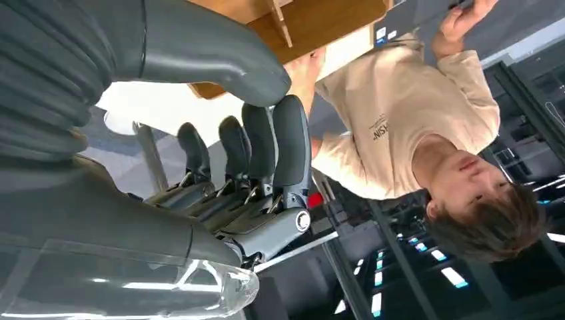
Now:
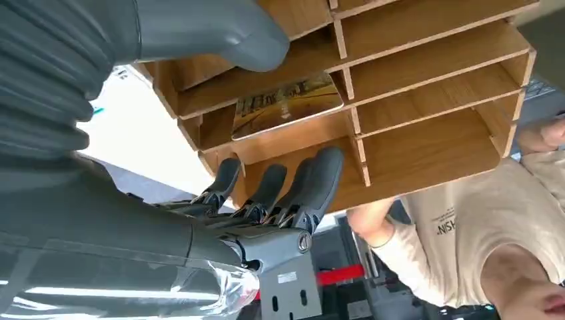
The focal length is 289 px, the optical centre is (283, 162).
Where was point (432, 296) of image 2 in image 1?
[372, 193]
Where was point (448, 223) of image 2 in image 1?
[381, 128]
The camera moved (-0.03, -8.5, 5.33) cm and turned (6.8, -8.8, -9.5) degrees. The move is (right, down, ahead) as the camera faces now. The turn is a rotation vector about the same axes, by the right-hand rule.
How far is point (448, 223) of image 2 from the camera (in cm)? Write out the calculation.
Same point in image 1: (381, 128)
Lens distortion: small
Without the rotation = (381, 128) rotated by (-6.8, 8.8, 9.5) degrees = (435, 183)
Shift in y = 183 - 223 = -40 px
Pixels from centre = 183 - 162 = 21 px
Depth = (focal length * move down - pixels from centre * move ahead) / shift = (289 * (-8.5) - 21 * 5.33) / (-40) = (-2456.5 - 111.93) / (-40) = -2568.43 / (-40) = 64.2 cm
